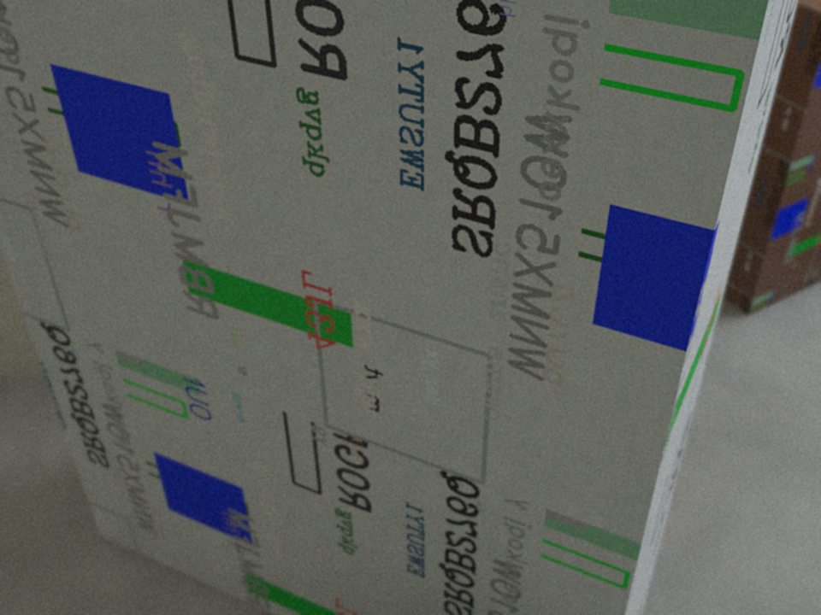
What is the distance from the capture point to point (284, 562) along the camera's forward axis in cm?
33.2

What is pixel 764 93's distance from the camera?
19.7 centimetres

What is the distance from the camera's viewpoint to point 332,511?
299mm

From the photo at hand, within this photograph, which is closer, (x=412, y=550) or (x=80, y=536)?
(x=412, y=550)

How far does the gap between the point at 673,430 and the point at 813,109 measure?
23.9 cm

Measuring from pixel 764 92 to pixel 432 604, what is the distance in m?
0.185

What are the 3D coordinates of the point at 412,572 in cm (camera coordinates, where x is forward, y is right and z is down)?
(29.9, 0.1, 8.1)

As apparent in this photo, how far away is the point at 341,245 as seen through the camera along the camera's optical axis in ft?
0.751

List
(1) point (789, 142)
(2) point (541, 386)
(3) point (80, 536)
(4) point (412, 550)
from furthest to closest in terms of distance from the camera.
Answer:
1. (1) point (789, 142)
2. (3) point (80, 536)
3. (4) point (412, 550)
4. (2) point (541, 386)

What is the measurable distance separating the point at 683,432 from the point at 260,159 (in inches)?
5.42

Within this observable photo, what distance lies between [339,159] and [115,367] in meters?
0.131

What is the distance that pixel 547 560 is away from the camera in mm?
265

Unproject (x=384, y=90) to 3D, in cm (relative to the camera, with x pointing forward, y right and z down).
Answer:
(19.7, -0.5, -4.4)

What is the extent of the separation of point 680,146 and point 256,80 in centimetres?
9.1

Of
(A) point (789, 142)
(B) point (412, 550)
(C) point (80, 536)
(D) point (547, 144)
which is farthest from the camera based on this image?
(A) point (789, 142)

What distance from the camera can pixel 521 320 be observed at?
0.713 feet

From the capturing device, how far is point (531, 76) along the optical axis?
0.180 meters

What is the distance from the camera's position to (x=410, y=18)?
0.184 metres

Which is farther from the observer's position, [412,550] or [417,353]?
[412,550]

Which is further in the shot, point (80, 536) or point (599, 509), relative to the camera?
point (80, 536)

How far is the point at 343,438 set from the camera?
27.4 centimetres

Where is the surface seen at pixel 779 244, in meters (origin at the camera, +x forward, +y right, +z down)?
(0.461, 0.173, -0.030)
